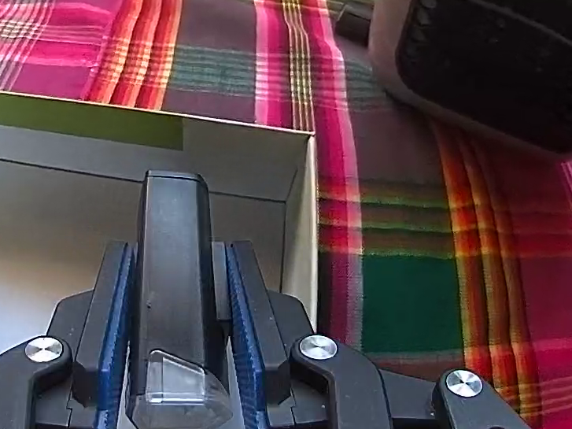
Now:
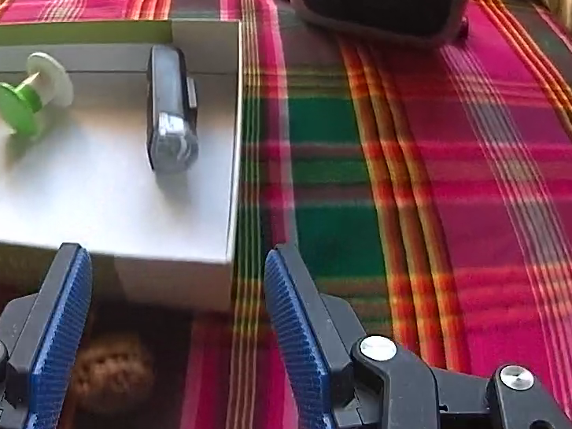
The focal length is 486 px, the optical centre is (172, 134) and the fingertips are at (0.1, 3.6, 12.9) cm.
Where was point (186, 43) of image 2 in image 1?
[207, 148]
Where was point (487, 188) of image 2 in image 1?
out of view
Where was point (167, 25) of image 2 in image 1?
[176, 118]
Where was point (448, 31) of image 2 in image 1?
out of view
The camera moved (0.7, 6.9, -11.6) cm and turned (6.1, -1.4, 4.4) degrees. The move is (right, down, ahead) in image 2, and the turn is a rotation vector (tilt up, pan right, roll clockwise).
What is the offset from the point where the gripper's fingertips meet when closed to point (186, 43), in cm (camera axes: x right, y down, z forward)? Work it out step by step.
Same point in image 1: (207, 148)
Lens distortion: small
Without the rotation = (207, 148) rotated by (-6.1, 1.4, -4.4) degrees = (222, 197)
Disparity in y = 197 - 43 = 154 px
Pixels from centre = 197 - 134 = 63 px
Depth = (focal length * move down - pixels from centre * move ahead) / disparity = (486 * 6.9 - 63 * (-11.6)) / 154 = (3353.4 - (-730.8)) / 154 = 4084.2 / 154 = 26.5 cm
Right of the camera = (x - centre x) * depth / focal length = (186 - 172) * 26.5 / 486 = 0.8 cm
Down from the camera = (y - centre y) * depth / focal length = (43 - 134) * 26.5 / 486 = -5.0 cm
From the fingertips = (right, down, depth) - fingertips = (0.8, -5.0, 26.5) - (0.1, 3.6, 12.9) = (0.7, -8.6, 13.6) cm
Between the fingers? no
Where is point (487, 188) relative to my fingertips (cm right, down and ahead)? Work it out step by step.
Same point in image 1: out of view, so can't triangulate
Depth: about 19.9 cm
Right of the camera: about 15.3 cm
Down from the camera: about 2.6 cm
From the fingertips = (right, down, depth) - fingertips = (15.3, 2.6, 19.9) - (0.1, 3.6, 12.9) = (15.2, -1.0, 7.0) cm
Between the fingers? no
